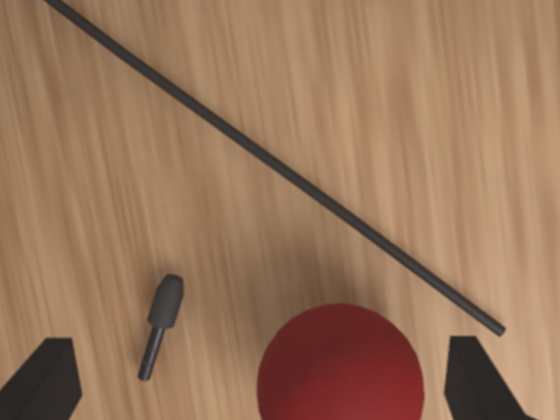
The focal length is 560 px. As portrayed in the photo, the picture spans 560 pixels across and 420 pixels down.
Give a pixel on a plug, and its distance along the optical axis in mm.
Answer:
(161, 320), 256 mm

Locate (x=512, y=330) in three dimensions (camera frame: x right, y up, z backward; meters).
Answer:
(0.102, -0.052, -0.240)

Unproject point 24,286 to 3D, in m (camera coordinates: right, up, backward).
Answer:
(-0.125, -0.038, -0.282)

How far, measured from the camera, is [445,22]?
0.756 ft

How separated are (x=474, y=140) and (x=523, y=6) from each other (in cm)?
5.6

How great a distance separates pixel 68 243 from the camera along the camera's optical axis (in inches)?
10.81

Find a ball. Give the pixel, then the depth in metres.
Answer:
(340, 391), 0.191 metres

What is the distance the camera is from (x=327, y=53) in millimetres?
241

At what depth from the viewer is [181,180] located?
0.260 m

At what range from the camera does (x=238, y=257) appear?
0.851 feet

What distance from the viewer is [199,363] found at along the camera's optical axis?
269 millimetres

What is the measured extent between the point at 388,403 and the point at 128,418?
0.147m

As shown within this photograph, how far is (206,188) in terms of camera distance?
0.258m

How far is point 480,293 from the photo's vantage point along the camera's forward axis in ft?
0.790
